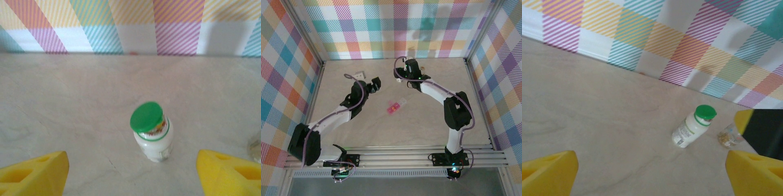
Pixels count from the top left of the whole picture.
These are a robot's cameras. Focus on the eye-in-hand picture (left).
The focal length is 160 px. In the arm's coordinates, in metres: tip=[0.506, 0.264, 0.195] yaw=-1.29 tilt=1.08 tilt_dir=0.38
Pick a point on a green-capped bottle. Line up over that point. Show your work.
Green-capped bottle: at (154, 141)
Where the gripper would land: (154, 190)
Gap right in the image: about 0.011 m
Gap up in the image: about 0.041 m
Image right, in the arm's axes = (cos(yaw), sin(yaw)) = (cos(-1.29), sin(-1.29)) = (0.277, -0.961)
Image up, in the arm's axes = (-sin(yaw), cos(yaw)) = (0.961, 0.277)
Move = gap right * image right + gap up * image up = 0.011 * (0.277, -0.961) + 0.041 * (0.961, 0.277) = (0.042, 0.001) m
Goal = tip + move = (0.506, 0.264) + (0.042, 0.001) = (0.548, 0.265) m
Length of the move = sqrt(0.042^2 + 0.001^2) = 0.042 m
Already lined up (within 0.02 m)? 0.042 >= 0.02, so no
